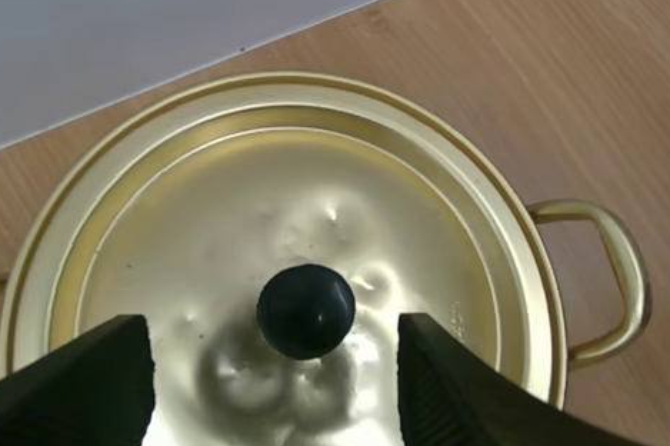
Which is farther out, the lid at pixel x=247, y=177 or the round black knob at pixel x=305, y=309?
the lid

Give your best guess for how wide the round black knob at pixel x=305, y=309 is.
about 0.025 m

